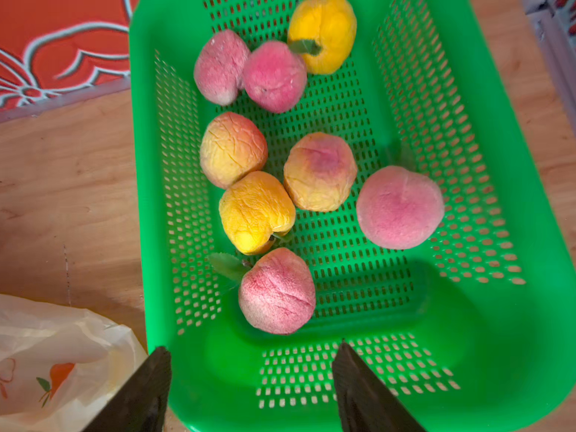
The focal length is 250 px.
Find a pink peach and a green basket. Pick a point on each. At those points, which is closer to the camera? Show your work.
Pink peach: pixel (278, 290), depth ~ 19.5 cm
Green basket: pixel (541, 307), depth ~ 14.8 cm
Comparison: 14.8 < 19.5
Closer to the camera: green basket
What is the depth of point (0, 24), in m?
0.280
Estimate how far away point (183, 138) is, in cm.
25.5
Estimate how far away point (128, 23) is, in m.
0.302
